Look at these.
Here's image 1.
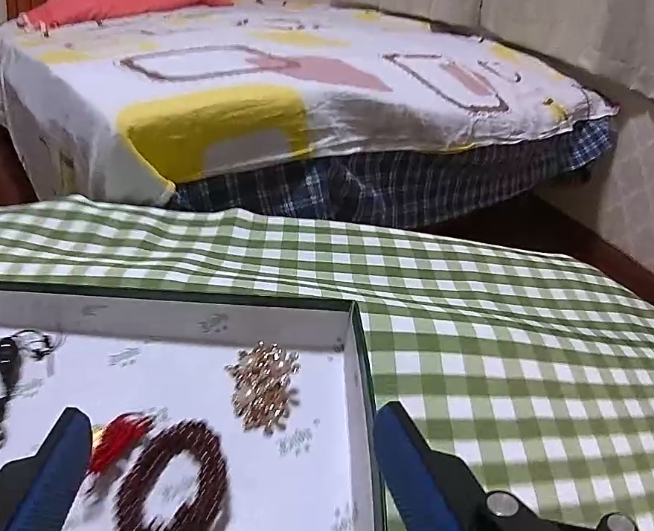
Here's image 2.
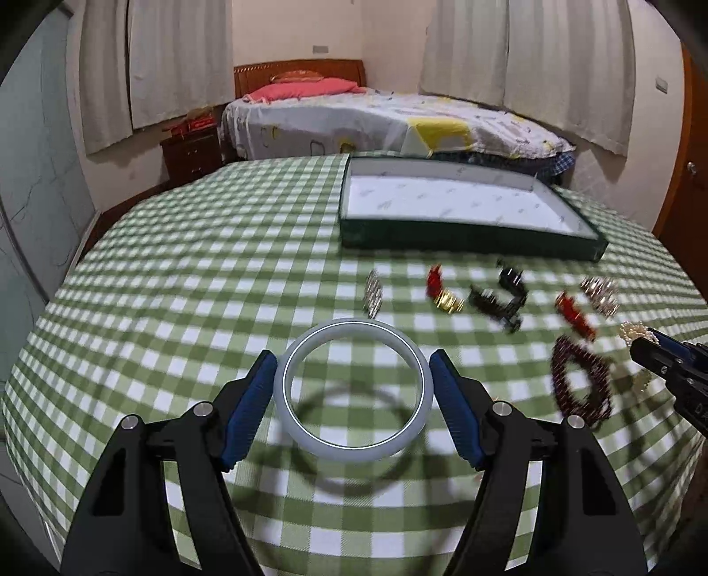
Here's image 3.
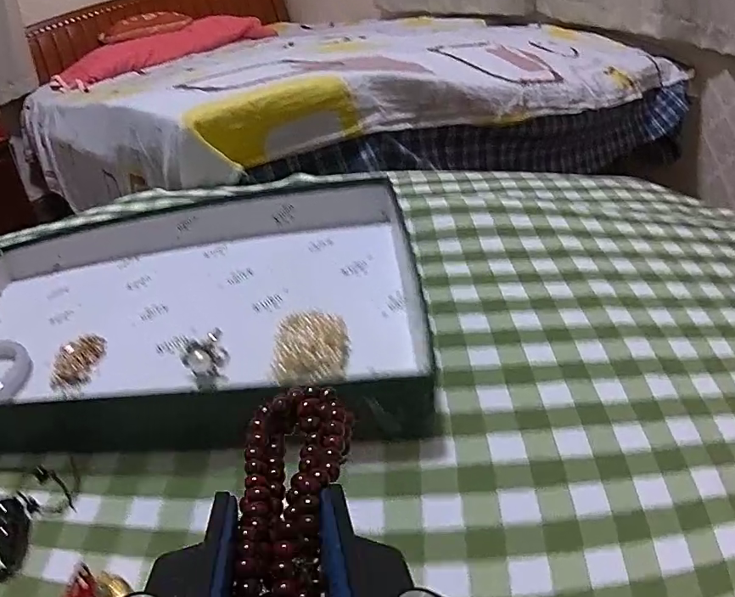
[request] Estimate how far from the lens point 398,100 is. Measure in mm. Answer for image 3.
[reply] About 684 mm.
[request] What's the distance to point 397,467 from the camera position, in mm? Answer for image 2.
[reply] About 116 mm.
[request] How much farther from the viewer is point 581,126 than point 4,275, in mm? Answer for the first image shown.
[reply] About 829 mm.
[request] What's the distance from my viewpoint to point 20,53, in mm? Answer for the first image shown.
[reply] About 933 mm.
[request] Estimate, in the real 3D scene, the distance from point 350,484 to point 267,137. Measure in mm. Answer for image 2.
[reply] About 1418 mm.
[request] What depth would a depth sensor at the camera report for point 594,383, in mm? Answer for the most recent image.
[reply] About 226 mm.
